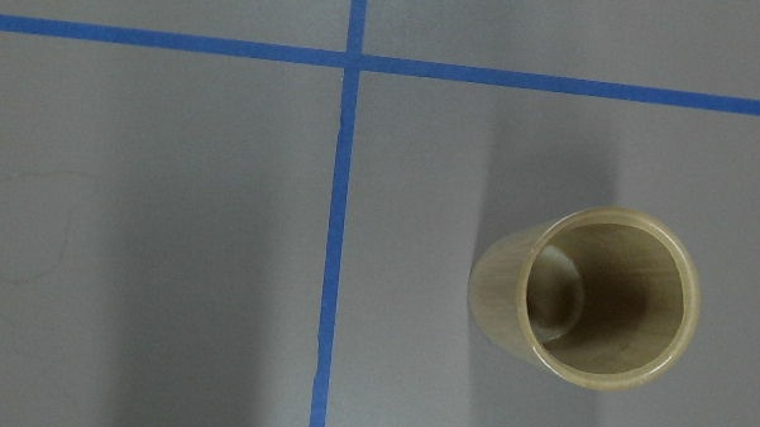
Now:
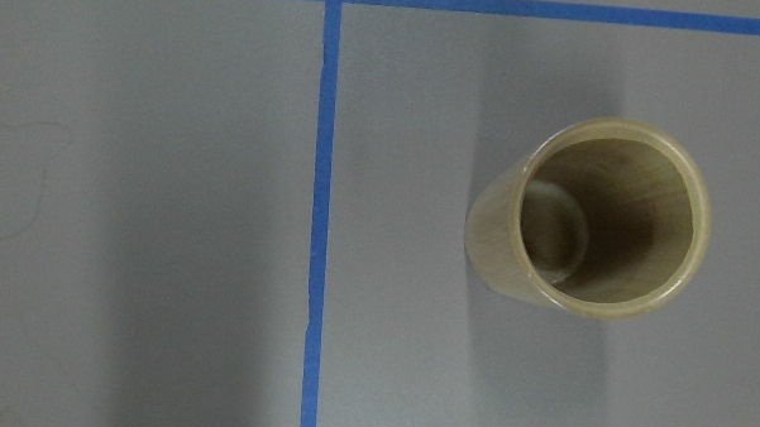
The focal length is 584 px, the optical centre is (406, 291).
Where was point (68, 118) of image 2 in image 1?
[95, 168]
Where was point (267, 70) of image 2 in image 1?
[287, 130]
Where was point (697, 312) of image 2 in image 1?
[684, 370]
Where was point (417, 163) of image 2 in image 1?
[426, 222]
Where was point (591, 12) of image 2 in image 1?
[592, 87]
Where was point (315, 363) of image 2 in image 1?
[322, 408]
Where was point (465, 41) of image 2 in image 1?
[474, 110]
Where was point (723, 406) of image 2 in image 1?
out of view
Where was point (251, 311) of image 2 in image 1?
[262, 357]
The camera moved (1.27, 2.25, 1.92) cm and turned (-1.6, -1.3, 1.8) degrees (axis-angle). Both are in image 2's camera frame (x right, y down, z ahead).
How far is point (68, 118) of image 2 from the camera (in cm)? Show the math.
Match in image 1: (95, 168)
Lens distortion: small
Corrected for the turn = (95, 168) rotated by (1.6, 1.3, -1.8) degrees = (106, 162)
Shift in y = 162 − 118 = 44 px
Pixels from centre = 162 − 291 = -129 px
Depth = (focal length × move down − pixels from centre × move ahead) ÷ shift = (584 × 2.25 − (-129) × 1.92) ÷ 44 = (1314 − (-247.68)) ÷ 44 = 1561.68 ÷ 44 = 35.5 cm
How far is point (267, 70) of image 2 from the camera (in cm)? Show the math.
Match in image 1: (287, 130)
Lens distortion: small
Corrected for the turn = (287, 130) rotated by (1.6, 1.3, -1.8) degrees = (295, 117)
Shift in y = 117 − 70 = 47 px
Pixels from centre = 117 − 291 = -174 px
Depth = (focal length × move down − pixels from centre × move ahead) ÷ shift = (584 × 2.25 − (-174) × 1.92) ÷ 47 = (1314 − (-334.08)) ÷ 47 = 1648.08 ÷ 47 = 35.1 cm
